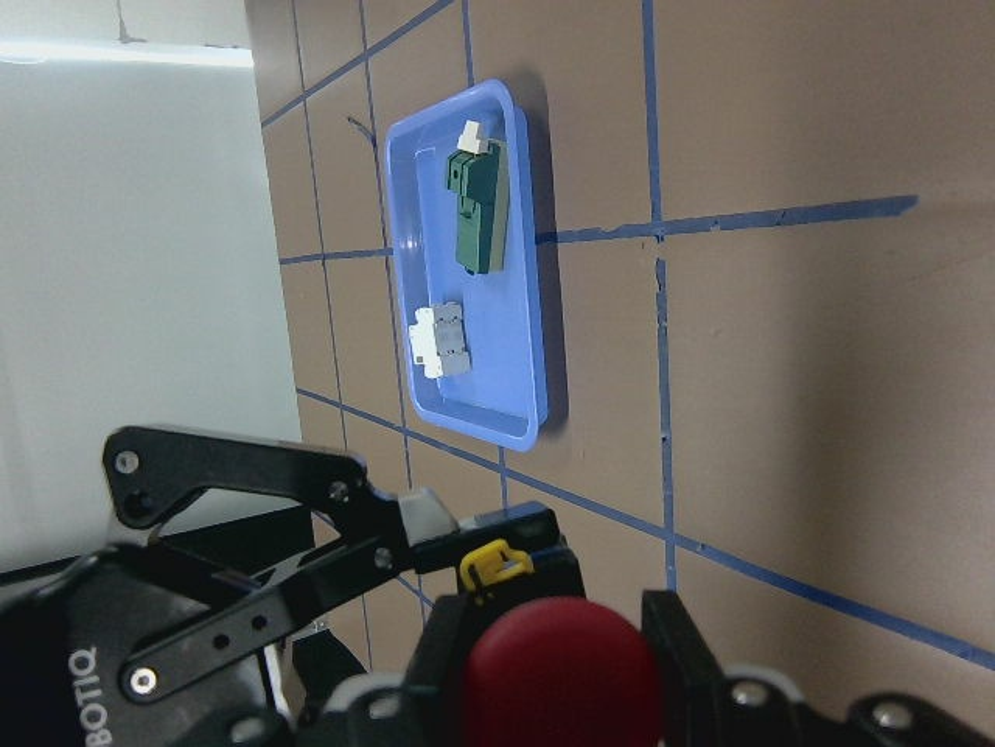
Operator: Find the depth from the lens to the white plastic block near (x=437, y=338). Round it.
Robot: ~30 inches.
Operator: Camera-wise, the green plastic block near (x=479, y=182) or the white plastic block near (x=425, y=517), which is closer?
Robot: The white plastic block.
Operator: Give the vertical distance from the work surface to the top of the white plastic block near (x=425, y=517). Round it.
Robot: ~12 inches.
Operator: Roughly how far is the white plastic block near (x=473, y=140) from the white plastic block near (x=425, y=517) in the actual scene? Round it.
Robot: ~18 inches.
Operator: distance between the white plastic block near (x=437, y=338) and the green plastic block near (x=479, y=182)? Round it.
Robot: ~7 inches.
